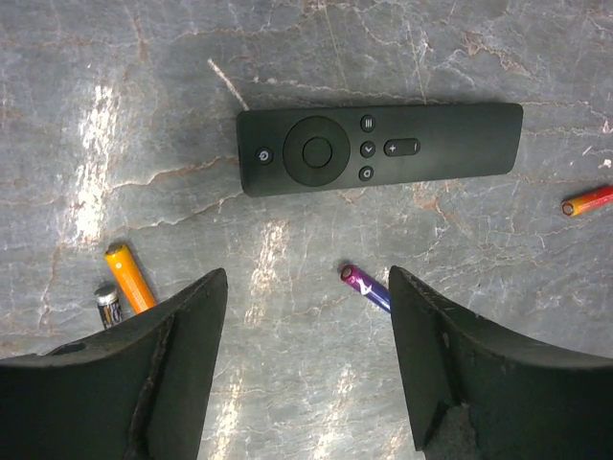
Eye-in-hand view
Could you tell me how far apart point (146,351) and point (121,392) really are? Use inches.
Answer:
0.5 in.
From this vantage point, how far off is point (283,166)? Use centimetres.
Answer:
16.9 cm.
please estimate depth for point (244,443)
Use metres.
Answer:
0.240 m.
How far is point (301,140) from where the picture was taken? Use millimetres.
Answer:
167 mm.
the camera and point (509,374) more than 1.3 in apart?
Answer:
Yes.
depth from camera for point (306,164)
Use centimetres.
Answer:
17.2 cm.
